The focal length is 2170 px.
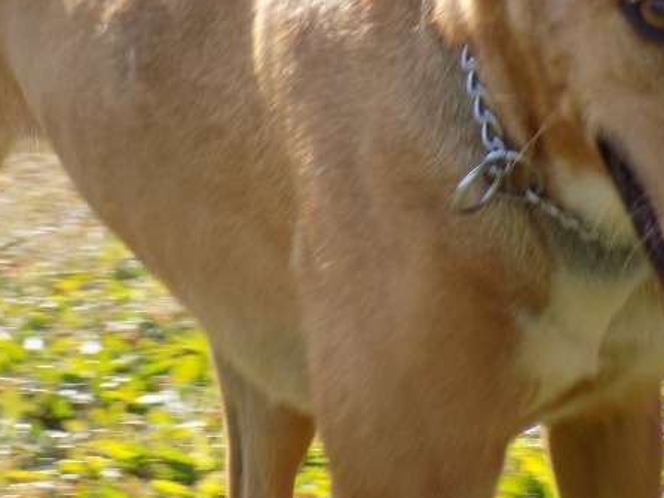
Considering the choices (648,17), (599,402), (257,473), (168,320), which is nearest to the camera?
(648,17)

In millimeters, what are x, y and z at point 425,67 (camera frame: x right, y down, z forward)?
(122, -236, 2825)

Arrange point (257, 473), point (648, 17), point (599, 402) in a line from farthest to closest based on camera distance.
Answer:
point (257, 473) > point (599, 402) > point (648, 17)

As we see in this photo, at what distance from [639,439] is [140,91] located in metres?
0.93

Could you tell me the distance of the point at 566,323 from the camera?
2812 millimetres

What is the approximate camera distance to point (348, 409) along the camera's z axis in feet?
9.26

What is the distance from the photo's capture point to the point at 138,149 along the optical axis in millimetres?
3412

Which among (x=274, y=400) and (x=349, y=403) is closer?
(x=349, y=403)

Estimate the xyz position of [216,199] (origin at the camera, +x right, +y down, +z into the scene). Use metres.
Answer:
(-0.17, -0.07, 3.29)

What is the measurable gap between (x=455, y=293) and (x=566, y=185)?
197mm

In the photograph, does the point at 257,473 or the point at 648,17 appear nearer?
the point at 648,17

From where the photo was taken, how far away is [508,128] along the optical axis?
8.97 feet

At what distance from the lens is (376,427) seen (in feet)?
9.13

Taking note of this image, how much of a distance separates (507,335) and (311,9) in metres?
0.58

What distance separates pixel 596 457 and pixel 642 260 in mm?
555

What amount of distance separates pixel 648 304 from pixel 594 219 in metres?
0.17

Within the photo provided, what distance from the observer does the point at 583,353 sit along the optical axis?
9.30 feet

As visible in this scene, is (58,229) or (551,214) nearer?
(551,214)

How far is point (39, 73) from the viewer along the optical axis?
11.6ft

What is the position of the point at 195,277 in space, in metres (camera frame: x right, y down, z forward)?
(-0.21, 0.04, 3.41)

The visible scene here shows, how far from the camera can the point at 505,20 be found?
2690 mm

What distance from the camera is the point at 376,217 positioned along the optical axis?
284cm

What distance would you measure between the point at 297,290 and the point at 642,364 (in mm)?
501
